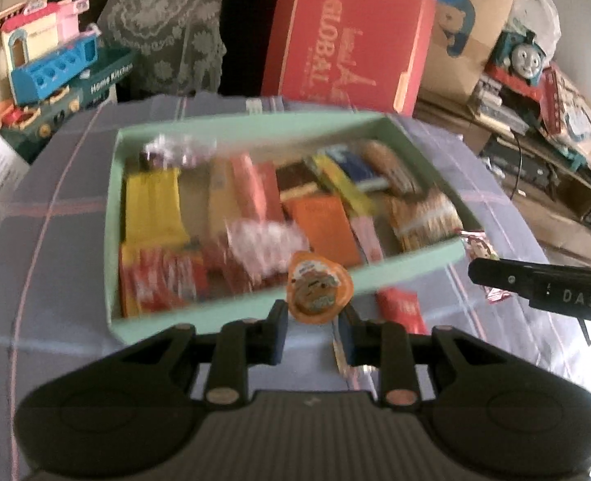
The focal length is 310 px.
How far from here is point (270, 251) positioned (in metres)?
0.257

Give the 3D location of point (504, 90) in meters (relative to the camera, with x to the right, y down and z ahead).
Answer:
(0.650, -0.468, 0.703)

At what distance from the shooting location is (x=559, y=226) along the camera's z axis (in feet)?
2.902

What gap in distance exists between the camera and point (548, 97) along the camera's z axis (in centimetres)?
63.1

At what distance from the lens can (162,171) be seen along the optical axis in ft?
1.025

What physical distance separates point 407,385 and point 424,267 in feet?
0.878

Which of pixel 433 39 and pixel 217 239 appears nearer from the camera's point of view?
pixel 217 239

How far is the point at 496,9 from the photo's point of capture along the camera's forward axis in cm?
45.7

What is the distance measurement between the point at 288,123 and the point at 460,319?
1.058ft

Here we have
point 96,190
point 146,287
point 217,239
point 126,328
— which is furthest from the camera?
point 96,190

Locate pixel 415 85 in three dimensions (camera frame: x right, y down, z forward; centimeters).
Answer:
(26.8, -35.3, 58.9)

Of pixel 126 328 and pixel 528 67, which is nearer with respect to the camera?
pixel 126 328

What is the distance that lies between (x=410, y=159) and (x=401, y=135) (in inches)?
1.55

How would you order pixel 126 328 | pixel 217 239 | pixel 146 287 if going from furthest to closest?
pixel 217 239
pixel 146 287
pixel 126 328

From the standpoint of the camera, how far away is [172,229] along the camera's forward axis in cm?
27.3

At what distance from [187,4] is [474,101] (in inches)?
34.80

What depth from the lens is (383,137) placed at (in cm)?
43.7

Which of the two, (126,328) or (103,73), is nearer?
(126,328)

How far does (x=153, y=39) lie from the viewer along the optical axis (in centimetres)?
72.1

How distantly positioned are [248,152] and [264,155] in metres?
0.021

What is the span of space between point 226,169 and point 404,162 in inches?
9.52

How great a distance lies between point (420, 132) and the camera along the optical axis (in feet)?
1.782

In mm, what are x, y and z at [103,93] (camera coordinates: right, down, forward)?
(-556, -411, 668)
